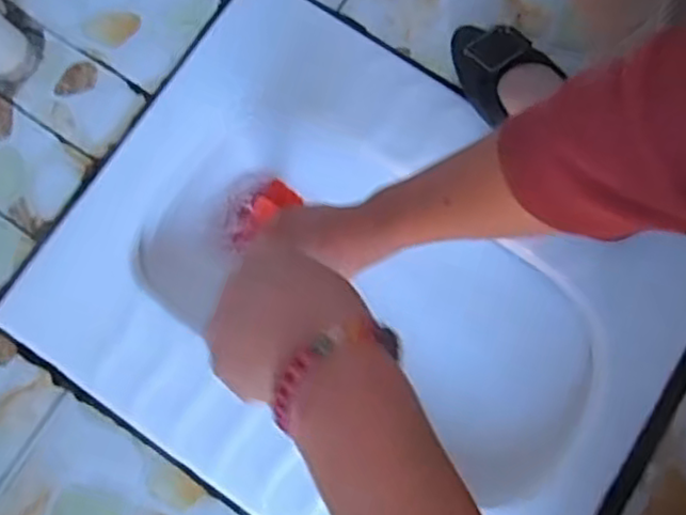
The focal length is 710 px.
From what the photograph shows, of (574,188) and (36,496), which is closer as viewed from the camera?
(574,188)

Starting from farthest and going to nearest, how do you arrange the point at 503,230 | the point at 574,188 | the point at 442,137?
the point at 442,137, the point at 503,230, the point at 574,188

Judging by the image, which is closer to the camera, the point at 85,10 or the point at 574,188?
the point at 574,188

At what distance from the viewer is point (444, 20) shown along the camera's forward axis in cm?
66.6

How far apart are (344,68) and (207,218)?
231 millimetres

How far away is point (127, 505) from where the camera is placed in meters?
0.656

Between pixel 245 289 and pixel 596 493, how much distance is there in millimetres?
425

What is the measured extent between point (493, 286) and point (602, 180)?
13.41 inches

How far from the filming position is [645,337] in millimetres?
636

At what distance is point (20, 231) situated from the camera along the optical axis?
688 millimetres

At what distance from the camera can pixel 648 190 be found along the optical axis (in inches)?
12.57

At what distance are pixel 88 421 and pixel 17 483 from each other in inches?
2.98

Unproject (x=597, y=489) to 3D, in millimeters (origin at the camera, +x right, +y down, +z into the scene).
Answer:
(221, 195, 632)

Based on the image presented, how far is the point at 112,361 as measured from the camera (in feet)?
2.211

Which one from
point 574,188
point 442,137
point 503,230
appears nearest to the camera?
point 574,188

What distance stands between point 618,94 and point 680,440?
1.374ft

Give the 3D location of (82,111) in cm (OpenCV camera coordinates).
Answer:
(-25.4, -14.5, 69.4)

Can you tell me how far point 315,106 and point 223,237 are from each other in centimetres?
20.3

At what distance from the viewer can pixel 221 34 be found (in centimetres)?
69.5

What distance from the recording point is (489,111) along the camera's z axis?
634 millimetres

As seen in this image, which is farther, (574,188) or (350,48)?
(350,48)

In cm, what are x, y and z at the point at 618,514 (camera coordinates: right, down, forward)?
(23.4, 21.2, 62.5)

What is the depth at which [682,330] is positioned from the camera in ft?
2.055
